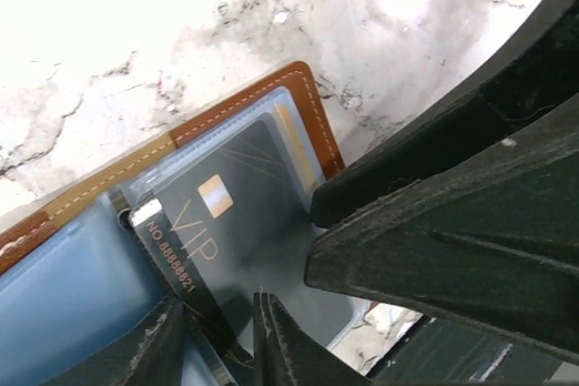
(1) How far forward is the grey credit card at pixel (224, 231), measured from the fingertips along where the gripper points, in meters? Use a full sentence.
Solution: Ignoring sideways offset, the grey credit card at pixel (224, 231) is ahead of the fingertips along the gripper's pointing direction by 0.018 meters.
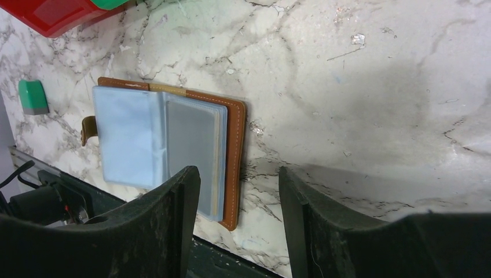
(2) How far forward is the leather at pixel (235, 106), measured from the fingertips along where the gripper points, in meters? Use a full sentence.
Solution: Ignoring sideways offset, the leather at pixel (235, 106) is ahead of the fingertips along the gripper's pointing direction by 0.044 meters.
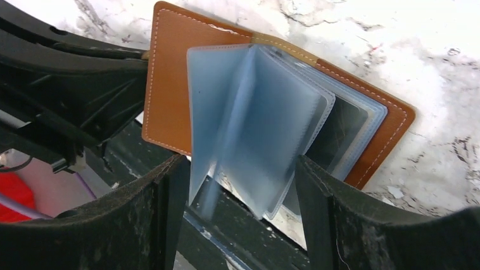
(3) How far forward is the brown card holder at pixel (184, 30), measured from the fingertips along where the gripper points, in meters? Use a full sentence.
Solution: Ignoring sideways offset, the brown card holder at pixel (184, 30) is ahead of the fingertips along the gripper's pointing direction by 0.063 meters.
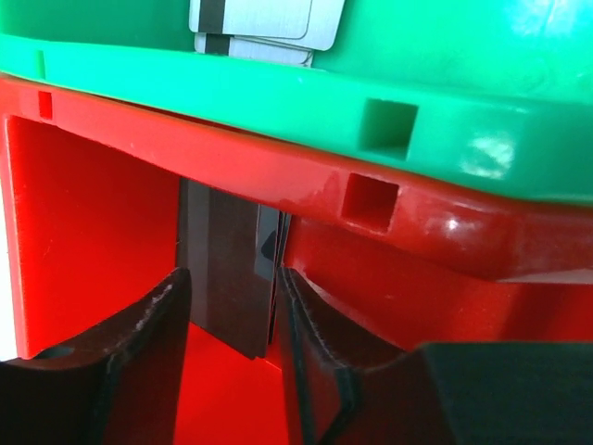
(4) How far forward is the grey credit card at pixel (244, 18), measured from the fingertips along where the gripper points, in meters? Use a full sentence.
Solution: Ignoring sideways offset, the grey credit card at pixel (244, 18) is ahead of the fingertips along the gripper's pointing direction by 0.066 meters.
